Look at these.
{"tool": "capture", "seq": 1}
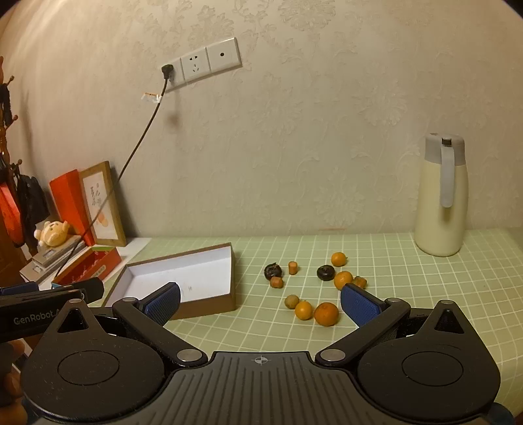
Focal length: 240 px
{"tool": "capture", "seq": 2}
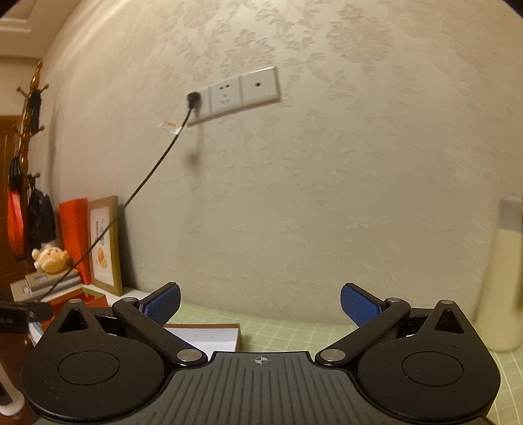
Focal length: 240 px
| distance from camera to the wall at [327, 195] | 461 mm |
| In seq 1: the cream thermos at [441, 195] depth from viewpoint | 366 mm |
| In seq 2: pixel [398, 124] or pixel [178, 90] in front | pixel [398, 124] |
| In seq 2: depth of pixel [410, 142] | 373 mm |
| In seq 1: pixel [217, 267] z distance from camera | 606 mm |
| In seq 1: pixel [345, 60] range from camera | 448 mm |
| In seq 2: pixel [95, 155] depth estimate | 794 mm |
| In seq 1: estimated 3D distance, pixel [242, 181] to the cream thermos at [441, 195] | 502 mm |
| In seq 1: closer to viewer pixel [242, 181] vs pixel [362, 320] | pixel [362, 320] |
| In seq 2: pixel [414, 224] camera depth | 395 mm |
